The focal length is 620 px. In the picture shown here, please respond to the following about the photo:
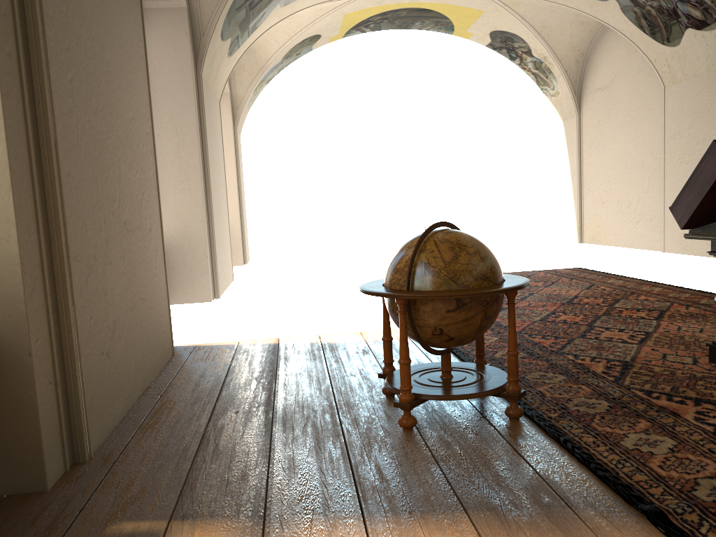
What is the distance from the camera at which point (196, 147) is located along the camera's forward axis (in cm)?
1115

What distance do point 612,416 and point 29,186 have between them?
4109mm

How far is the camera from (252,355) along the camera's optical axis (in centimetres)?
696

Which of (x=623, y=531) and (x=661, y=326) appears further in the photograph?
(x=661, y=326)

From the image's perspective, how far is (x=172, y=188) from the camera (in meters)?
11.2

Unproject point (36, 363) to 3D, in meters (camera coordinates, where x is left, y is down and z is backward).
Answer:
(1.90, 0.49, -3.66)

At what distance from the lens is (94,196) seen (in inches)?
184

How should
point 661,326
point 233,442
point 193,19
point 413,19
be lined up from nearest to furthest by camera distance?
point 233,442, point 661,326, point 193,19, point 413,19

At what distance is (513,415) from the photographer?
4.42m

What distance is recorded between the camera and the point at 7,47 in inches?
140

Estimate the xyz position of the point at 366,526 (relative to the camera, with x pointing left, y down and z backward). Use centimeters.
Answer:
(-4, 122, -310)

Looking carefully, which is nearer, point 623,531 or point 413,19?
point 623,531

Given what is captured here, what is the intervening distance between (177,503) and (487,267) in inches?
99.5

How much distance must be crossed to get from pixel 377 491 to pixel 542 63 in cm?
1951

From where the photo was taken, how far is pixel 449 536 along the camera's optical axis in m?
2.96

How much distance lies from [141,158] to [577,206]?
57.0 ft

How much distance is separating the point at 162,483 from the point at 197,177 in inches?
326

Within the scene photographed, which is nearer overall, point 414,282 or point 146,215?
point 414,282

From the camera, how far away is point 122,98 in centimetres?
568

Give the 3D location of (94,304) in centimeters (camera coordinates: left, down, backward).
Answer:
(192, 17, -450)

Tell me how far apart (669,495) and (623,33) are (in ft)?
51.1

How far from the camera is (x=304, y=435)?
4.39 metres

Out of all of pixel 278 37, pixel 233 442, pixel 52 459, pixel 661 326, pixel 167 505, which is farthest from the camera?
pixel 278 37
